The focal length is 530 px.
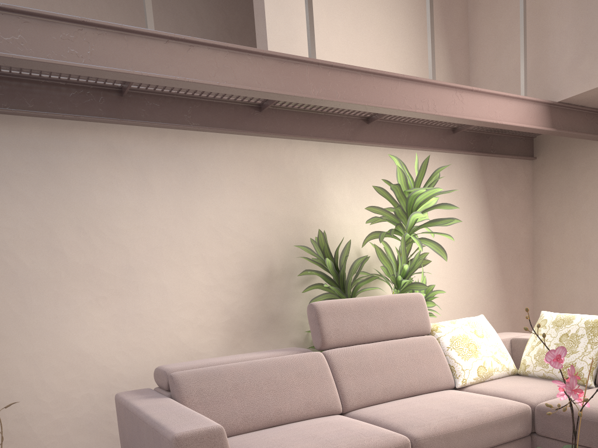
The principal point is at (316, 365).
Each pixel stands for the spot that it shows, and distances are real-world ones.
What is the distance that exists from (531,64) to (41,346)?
398 centimetres

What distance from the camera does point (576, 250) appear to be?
4.63 metres

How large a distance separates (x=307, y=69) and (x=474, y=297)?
8.25 ft

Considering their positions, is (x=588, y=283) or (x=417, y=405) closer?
(x=417, y=405)

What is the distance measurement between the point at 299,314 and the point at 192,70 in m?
1.69

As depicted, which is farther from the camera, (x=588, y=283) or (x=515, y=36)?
(x=588, y=283)

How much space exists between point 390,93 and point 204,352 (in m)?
1.95

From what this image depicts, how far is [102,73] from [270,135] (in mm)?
1325

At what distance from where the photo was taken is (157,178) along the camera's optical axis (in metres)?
3.19

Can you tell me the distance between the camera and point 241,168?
3.45 meters

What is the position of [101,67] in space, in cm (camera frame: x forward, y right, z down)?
(231, -94, -130)

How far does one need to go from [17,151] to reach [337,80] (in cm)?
177

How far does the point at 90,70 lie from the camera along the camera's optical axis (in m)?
2.31

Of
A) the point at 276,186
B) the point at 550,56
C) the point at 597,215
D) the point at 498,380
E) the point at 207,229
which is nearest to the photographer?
the point at 498,380

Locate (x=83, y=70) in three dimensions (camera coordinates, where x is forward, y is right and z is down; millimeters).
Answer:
(2302, -1014, -1284)

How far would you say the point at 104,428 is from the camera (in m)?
3.16

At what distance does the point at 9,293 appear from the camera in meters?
2.85

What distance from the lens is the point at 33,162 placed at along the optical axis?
285cm

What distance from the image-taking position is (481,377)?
311 cm

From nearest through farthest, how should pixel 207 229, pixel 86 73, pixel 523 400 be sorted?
pixel 86 73
pixel 523 400
pixel 207 229

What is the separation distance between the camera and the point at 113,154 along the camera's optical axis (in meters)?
3.05

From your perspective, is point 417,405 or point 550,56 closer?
point 417,405

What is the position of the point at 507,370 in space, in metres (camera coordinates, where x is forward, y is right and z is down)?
(3.23, 1.16, 0.03)
